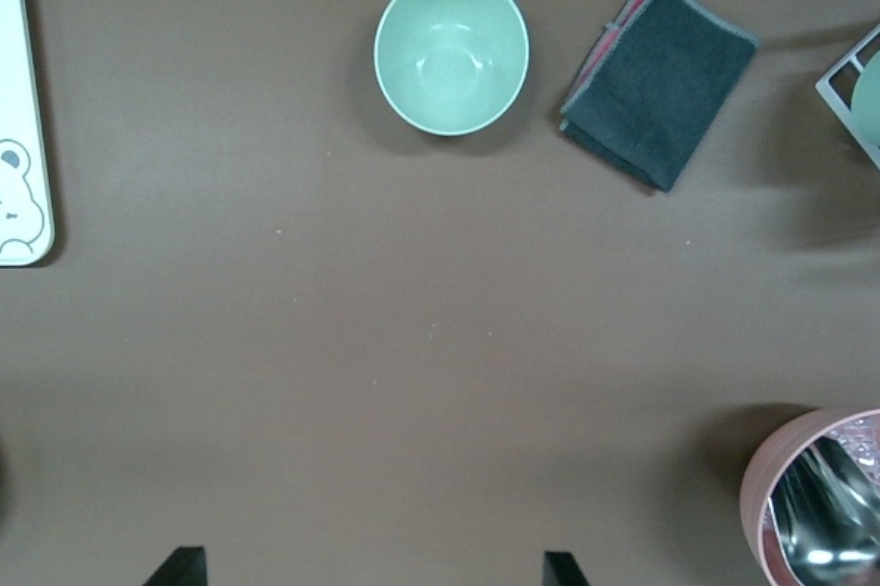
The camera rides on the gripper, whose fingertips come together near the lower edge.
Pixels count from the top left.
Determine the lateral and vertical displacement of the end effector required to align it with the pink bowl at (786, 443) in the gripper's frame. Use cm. 32.4 cm right; 4.9 cm down
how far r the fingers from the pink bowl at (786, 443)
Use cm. 44.8 cm
